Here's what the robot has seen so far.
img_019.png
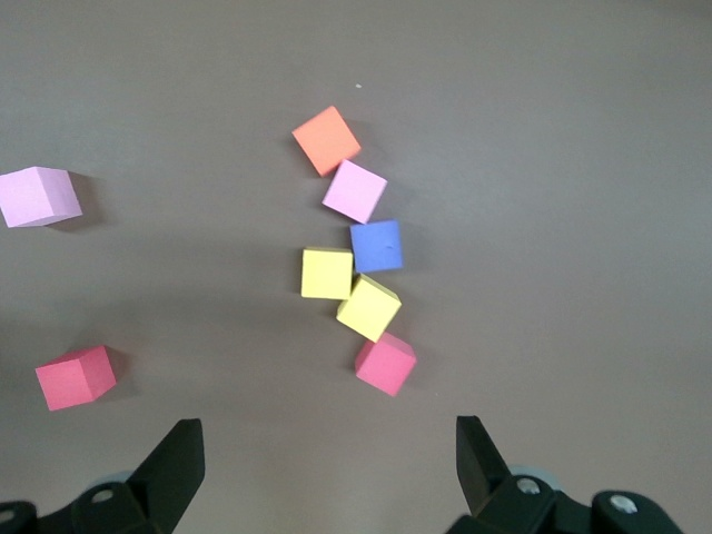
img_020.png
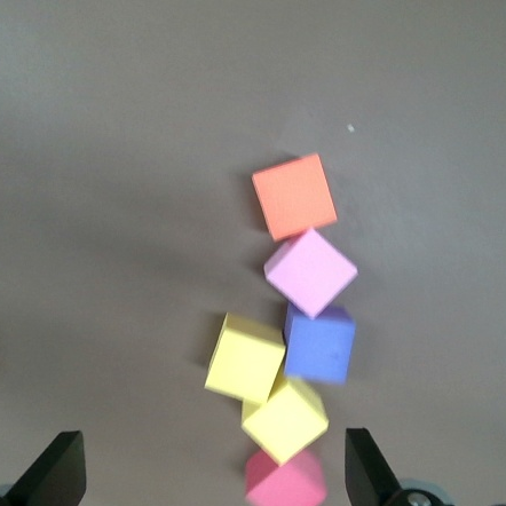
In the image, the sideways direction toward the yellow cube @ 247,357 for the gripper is right.
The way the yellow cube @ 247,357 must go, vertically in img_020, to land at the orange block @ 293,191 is up.
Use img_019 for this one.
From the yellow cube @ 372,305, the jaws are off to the left as seen in the photo.
